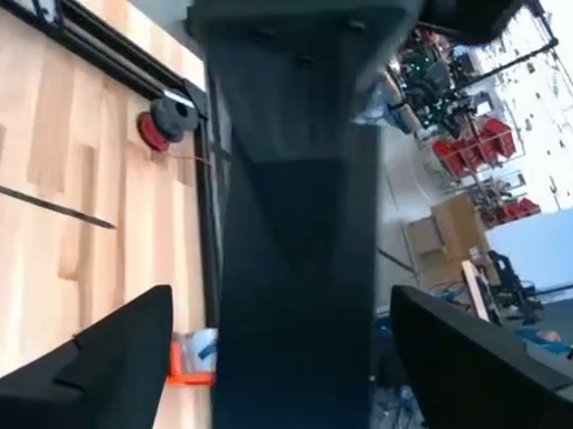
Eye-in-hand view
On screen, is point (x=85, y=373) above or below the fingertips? below
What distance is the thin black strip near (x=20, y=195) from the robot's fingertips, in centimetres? 42.8 cm
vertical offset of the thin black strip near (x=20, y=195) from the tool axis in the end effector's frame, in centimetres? 6.7 cm down
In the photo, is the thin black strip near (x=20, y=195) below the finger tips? no
